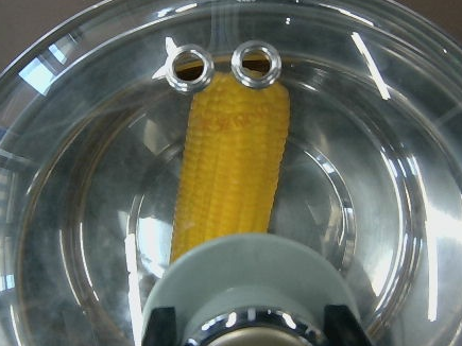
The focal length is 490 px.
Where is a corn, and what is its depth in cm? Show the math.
Position in the image: (237, 130)
Endpoints: (183, 164), (277, 179)
Size in pixels = √((277 - 183)² + (179 - 164)²) = 95 px
True size ≈ 4.8 cm
Depth = focal length · true size / size in pixels = 490 · 4.8 / 95 = 24.8 cm
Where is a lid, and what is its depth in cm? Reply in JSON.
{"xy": [414, 173], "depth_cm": 25.0}
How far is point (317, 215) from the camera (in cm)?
29.6
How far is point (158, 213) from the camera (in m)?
0.28
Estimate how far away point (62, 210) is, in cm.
23.5
